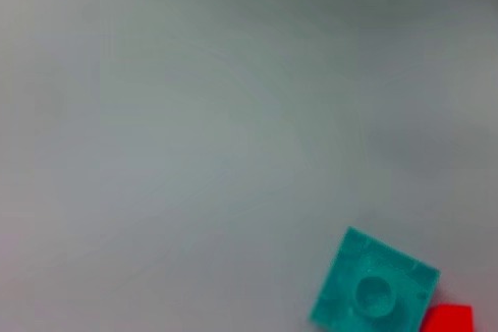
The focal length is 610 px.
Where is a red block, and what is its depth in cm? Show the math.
Pixel: (444, 317)
Edges: (425, 318), (472, 318)
Size in the image = 472 − 425 = 47 px
Physical size ≈ 1.5 cm
Depth = focal length × physical size ÷ size in the image = 610 × 1.5 ÷ 47 = 19.5 cm
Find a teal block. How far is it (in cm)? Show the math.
Pixel: (378, 290)
Edges: (329, 274), (423, 314)
Size in the image = √((423 − 329)² + (314 − 274)²) = 102 px
Physical size ≈ 3.2 cm
Depth = focal length × physical size ÷ size in the image = 610 × 3.2 ÷ 102 = 19.1 cm
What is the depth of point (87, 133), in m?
0.230
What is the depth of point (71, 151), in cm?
22.7
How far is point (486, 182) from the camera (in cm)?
22.2
